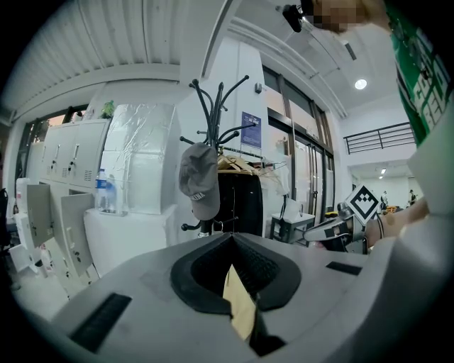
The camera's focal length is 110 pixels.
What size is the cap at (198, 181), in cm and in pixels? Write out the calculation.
Physical size ≈ 27.4 cm
Edge pixels: (196, 143), (201, 220)
Size in the image = √((201 − 196)² + (220 − 143)²) = 77 px
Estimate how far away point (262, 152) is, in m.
1.300
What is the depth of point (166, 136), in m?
0.534
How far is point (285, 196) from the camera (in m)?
1.260
